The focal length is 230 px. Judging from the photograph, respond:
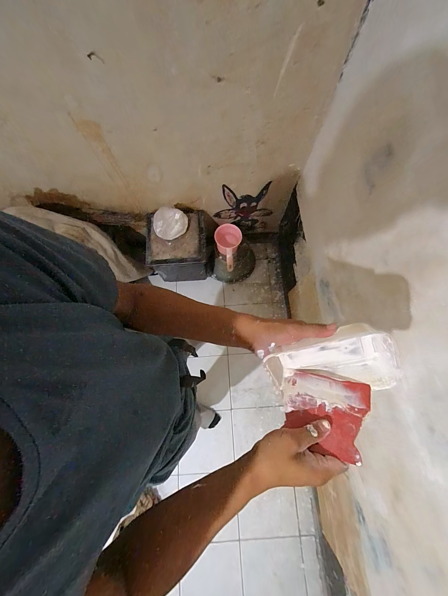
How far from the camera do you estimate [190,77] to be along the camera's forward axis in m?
0.631

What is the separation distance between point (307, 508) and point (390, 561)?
0.630 m

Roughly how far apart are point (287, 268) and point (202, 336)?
1192 millimetres

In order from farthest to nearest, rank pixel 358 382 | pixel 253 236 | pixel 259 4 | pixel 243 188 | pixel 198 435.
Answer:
pixel 253 236 > pixel 198 435 > pixel 243 188 > pixel 259 4 > pixel 358 382

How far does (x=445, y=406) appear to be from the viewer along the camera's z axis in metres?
0.432

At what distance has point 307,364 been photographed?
0.390m

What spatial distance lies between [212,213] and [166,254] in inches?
12.90

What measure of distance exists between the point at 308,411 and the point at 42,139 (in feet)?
3.486

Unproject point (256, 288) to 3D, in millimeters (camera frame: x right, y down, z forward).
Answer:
(202, -56, 1427)

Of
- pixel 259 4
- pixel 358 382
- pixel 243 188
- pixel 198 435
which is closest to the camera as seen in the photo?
pixel 358 382

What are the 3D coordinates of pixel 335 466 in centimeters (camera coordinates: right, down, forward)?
(14.2, 21.6, 29.8)

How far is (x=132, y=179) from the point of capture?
922mm

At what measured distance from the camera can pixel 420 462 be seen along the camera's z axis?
498 mm

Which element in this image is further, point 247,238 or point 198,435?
point 247,238

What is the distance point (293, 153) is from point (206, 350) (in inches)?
41.08

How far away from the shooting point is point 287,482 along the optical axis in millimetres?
297

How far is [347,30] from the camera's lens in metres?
0.672

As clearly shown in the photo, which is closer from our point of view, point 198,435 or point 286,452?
point 286,452

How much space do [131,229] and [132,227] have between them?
1.3 centimetres

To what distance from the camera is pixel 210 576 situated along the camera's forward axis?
1102 millimetres

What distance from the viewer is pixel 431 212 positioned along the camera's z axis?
0.423 metres

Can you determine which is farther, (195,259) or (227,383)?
(227,383)

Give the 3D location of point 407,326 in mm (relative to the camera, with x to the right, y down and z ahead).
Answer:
(394, 61, 499)
